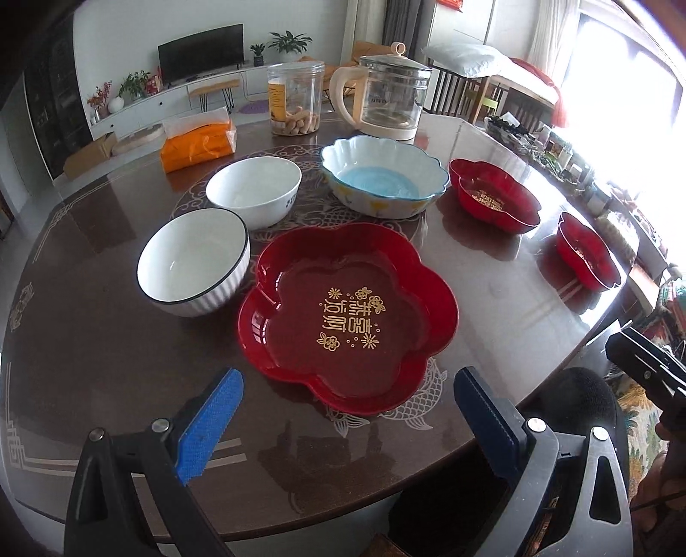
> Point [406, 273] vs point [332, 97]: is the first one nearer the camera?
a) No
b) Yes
b)
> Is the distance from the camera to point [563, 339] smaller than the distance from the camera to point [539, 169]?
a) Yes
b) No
a)
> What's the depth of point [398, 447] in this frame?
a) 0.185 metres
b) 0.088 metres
a)
